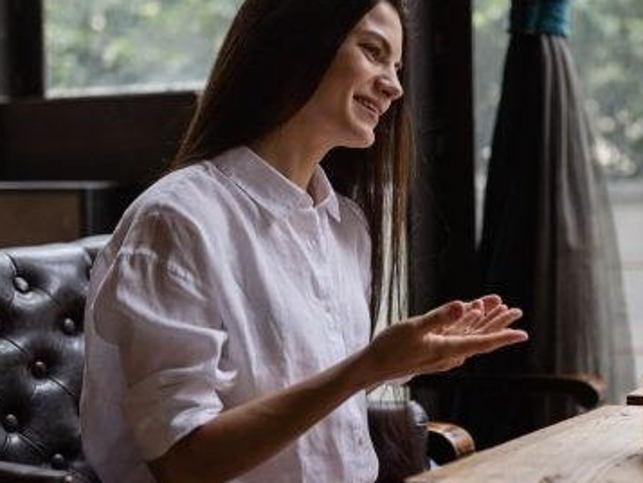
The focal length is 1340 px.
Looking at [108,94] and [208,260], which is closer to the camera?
[208,260]

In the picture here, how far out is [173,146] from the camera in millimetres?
3059

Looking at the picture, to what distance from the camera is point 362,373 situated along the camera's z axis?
134cm

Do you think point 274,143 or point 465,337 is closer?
point 465,337

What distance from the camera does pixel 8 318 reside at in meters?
1.83

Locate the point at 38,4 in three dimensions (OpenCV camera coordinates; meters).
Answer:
(-0.70, -0.59, 3.46)

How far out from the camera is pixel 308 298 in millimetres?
1616

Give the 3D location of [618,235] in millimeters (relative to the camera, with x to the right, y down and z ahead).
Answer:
(591, -13, 2637)

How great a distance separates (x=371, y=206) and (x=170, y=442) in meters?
0.56

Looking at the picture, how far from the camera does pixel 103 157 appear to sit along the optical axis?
3202 millimetres

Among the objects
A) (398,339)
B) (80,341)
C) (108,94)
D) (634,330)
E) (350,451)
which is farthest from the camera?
(108,94)

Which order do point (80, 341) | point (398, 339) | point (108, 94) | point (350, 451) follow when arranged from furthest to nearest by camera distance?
point (108, 94), point (80, 341), point (350, 451), point (398, 339)

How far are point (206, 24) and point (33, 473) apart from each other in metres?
1.91

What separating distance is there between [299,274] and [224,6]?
1655 mm

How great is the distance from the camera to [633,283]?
2665 mm

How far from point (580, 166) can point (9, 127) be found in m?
1.54

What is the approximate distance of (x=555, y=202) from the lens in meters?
2.51

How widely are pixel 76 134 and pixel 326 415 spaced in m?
1.98

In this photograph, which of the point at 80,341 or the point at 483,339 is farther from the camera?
the point at 80,341

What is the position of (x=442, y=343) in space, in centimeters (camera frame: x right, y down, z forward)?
(12, 10, 131)

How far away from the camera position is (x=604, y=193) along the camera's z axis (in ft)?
8.39

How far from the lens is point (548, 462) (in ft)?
4.28

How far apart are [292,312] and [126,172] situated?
1.66m
